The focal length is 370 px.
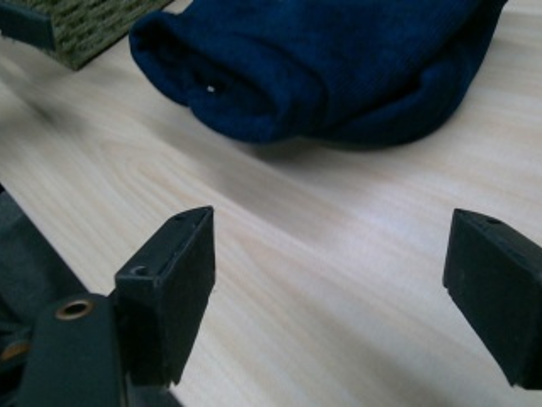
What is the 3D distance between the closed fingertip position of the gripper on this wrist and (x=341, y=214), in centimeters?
6.4

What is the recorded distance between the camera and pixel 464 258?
87 mm

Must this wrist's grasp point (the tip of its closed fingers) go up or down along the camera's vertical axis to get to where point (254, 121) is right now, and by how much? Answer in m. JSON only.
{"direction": "up", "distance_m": 0.044}

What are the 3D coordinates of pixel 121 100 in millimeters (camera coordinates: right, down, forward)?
(-123, -85, 311)

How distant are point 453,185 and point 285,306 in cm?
9.2

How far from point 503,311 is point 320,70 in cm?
12.5

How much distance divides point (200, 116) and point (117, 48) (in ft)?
0.803

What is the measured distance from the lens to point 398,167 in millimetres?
178

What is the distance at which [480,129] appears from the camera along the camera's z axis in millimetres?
174

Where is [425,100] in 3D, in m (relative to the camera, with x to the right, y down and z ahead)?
(0.071, -0.047, 0.164)

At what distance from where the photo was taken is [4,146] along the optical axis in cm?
33.4

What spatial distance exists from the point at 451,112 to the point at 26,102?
15.18 inches

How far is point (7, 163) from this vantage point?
31.3 centimetres

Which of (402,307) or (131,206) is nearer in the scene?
(402,307)

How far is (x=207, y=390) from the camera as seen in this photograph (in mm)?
147

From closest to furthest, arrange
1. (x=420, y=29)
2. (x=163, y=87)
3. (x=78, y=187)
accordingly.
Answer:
1. (x=420, y=29)
2. (x=163, y=87)
3. (x=78, y=187)

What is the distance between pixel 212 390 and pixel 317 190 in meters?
0.101

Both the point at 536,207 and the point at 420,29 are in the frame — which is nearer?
the point at 536,207

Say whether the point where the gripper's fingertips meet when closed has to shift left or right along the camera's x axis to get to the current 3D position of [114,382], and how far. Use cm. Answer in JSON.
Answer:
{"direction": "left", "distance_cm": 3.6}

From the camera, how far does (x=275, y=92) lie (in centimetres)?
16.1

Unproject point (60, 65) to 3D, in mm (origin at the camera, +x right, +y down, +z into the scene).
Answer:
(-223, -147, 403)

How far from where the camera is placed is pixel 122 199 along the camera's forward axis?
0.236 meters

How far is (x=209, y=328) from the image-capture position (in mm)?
162

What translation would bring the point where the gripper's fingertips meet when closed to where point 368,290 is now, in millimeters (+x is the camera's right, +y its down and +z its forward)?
(24, 29, 36)

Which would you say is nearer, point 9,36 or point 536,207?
point 536,207

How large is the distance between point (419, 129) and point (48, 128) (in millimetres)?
304

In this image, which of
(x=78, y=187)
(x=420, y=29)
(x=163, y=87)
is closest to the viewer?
(x=420, y=29)
